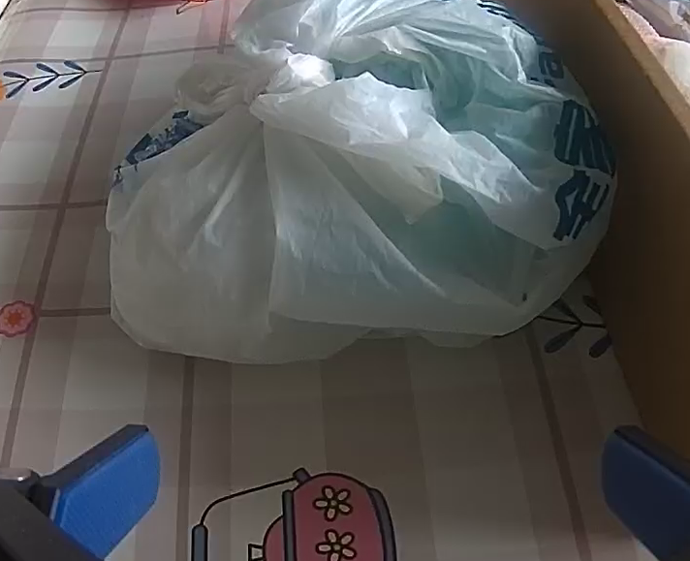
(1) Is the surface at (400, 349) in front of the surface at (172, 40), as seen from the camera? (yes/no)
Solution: yes
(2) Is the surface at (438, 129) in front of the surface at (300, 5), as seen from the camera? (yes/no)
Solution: yes
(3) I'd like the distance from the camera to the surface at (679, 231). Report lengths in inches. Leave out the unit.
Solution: 8.8
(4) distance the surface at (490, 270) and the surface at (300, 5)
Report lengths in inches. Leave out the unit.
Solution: 5.3
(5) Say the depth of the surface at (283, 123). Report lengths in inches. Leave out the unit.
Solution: 10.1
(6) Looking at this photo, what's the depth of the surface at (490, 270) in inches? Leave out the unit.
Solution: 9.8
